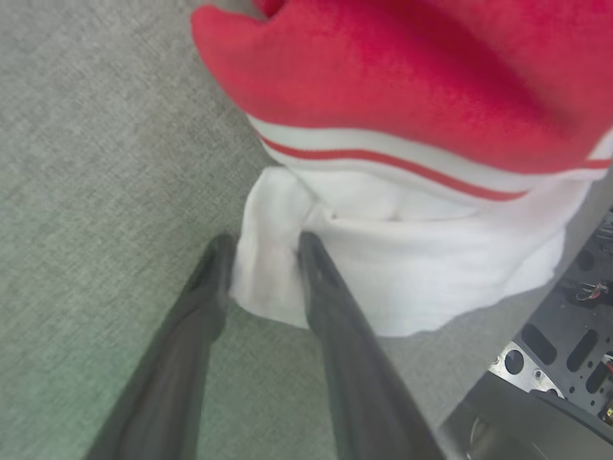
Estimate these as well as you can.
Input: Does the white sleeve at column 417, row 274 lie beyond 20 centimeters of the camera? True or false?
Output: false
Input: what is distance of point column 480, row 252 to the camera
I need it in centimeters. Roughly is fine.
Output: roughly 10 centimeters
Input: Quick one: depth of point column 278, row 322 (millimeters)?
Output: roughly 102 millimeters
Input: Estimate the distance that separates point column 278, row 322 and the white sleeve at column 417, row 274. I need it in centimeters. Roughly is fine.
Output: roughly 5 centimeters
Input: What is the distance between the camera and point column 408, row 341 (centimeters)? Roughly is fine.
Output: roughly 12 centimeters
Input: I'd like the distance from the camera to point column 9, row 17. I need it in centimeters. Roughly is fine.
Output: roughly 7 centimeters
